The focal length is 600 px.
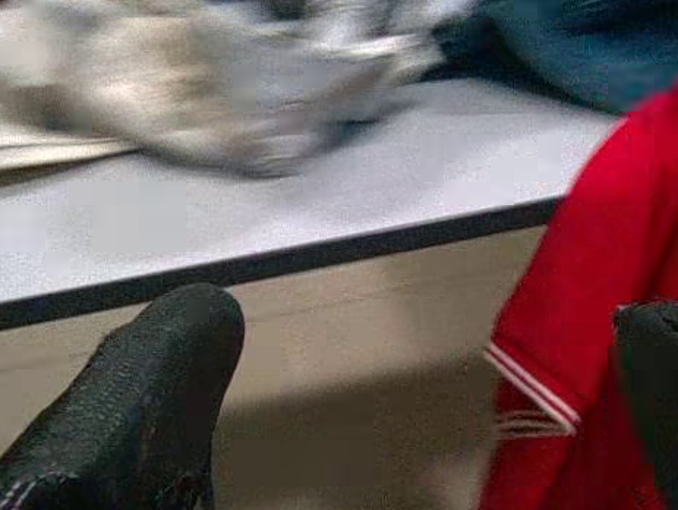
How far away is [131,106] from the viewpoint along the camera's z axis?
37.2 centimetres

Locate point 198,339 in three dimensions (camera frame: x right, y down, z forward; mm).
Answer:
(-19, 11, 80)

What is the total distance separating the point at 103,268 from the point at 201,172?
9.1 centimetres

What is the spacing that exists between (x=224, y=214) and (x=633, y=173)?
0.658ft

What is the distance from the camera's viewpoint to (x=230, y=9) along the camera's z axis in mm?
394

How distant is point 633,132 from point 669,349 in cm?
23.6

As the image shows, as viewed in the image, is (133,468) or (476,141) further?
(476,141)

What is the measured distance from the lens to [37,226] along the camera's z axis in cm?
32.2

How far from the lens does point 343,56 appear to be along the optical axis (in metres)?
0.311

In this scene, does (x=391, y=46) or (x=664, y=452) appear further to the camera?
(x=391, y=46)

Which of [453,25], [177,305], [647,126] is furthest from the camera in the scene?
[453,25]

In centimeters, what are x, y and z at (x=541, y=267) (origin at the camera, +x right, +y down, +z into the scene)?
(10.2, 0.6, 29.4)

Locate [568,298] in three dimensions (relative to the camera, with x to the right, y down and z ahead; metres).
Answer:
(0.112, 0.021, 0.283)

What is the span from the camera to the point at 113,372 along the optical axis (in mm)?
70

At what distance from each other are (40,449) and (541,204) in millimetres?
267

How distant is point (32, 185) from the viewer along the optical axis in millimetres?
362

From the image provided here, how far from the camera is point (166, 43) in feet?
1.286

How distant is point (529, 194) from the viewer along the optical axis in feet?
0.953

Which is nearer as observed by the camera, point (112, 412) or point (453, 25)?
point (112, 412)

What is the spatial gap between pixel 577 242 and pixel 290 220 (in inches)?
5.54

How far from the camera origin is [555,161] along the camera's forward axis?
311mm

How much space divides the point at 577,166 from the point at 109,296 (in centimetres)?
23.9

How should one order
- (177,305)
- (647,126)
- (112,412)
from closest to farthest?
(112,412) → (177,305) → (647,126)
